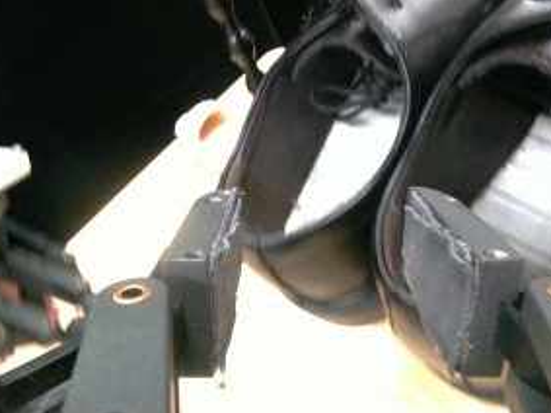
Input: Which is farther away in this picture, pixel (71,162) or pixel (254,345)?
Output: Pixel (71,162).
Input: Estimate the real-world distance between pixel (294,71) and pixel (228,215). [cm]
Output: Roughly 14.2 cm.
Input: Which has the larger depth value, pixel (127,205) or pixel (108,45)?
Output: Pixel (108,45).
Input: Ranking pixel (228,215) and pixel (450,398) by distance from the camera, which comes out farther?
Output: Pixel (450,398).
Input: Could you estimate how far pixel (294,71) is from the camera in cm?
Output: Roughly 21.2 cm.
